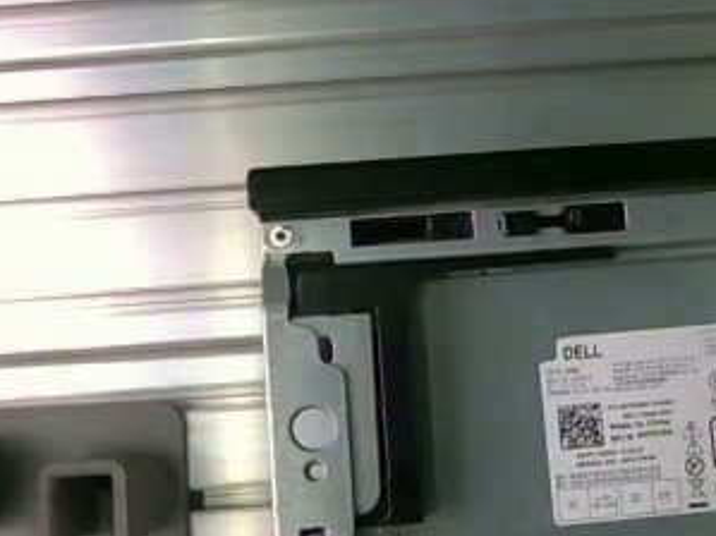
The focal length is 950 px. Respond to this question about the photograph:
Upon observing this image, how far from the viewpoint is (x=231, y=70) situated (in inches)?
15.32

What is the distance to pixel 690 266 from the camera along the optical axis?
21.1cm

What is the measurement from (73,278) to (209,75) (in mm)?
97

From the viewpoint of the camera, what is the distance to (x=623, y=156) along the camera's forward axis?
20.5cm

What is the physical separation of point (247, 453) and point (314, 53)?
16.1 centimetres

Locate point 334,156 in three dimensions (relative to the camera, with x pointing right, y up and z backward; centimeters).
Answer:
(-0.9, 4.4, -38.2)

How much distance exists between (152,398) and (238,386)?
34 mm

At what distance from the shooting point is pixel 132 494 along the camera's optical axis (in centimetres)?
33.7

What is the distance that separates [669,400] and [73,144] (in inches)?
10.64

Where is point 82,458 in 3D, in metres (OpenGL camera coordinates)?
(-0.106, -0.074, -0.374)

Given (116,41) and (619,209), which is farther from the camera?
(116,41)

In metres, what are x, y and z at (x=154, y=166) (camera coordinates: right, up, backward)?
(-0.080, 0.040, -0.388)

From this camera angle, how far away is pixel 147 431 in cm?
37.4

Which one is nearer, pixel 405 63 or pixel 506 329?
pixel 506 329

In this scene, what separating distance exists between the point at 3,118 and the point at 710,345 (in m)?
0.298

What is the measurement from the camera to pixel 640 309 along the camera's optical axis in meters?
0.211

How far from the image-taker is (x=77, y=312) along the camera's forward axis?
0.385 m

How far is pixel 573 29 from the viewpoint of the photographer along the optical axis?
379mm

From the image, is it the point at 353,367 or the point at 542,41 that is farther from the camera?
the point at 542,41

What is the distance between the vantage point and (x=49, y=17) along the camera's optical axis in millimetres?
397

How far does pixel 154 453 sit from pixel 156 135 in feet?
0.412
